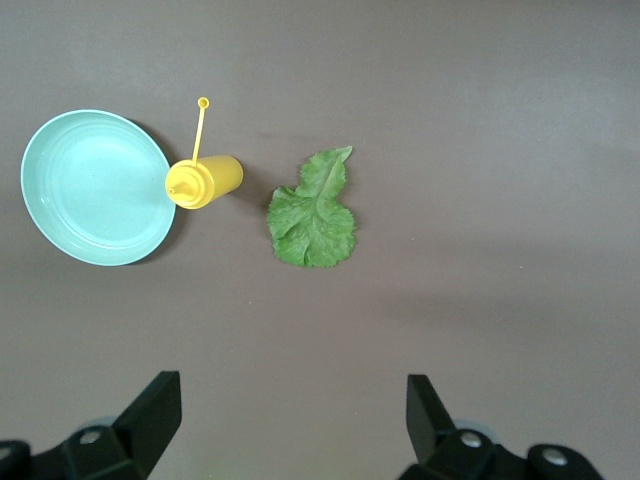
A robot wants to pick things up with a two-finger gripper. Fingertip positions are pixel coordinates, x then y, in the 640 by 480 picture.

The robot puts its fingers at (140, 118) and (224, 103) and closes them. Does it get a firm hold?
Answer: No

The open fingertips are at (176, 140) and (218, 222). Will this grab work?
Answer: Yes

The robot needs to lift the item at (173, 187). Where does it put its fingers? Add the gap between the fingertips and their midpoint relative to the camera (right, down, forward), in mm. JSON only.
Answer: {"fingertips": [[171, 204], [220, 145]], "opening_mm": 80, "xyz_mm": [-126, -66, 384]}

